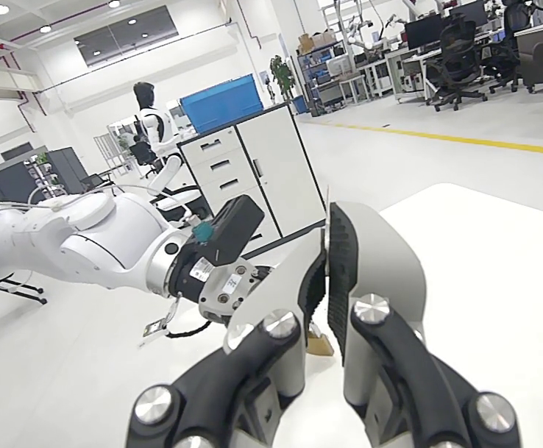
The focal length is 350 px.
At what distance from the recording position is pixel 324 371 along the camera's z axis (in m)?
0.40

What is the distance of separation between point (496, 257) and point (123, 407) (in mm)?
1962

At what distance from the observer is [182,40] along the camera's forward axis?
7.15 meters

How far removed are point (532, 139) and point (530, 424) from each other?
3.10 meters

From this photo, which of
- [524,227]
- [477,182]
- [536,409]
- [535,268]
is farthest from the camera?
[477,182]

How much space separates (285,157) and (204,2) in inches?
246.58

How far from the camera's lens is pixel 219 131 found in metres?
2.41

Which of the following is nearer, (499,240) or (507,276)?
(507,276)

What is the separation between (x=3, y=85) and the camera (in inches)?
272.87

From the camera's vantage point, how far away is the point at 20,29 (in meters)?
6.86

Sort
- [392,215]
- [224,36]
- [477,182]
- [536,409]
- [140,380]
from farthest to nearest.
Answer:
[224,36]
[477,182]
[140,380]
[392,215]
[536,409]

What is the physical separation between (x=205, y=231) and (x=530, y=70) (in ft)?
15.21

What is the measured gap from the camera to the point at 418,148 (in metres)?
3.52

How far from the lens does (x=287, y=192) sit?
261.1cm

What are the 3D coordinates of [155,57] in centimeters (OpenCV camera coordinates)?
(-230.4, -339.3, 716.4)

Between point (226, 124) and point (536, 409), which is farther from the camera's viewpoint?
point (226, 124)

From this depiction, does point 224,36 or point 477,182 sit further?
point 224,36

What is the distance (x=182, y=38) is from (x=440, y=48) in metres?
5.00

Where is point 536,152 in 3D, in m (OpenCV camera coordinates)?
(1.939, -0.531, 2.323)

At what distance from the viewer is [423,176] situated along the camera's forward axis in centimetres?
281.7

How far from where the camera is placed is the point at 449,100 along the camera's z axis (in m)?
4.75

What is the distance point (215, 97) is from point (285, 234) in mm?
1106

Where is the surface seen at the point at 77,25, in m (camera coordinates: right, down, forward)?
(-3.821, -3.939, 7.006)
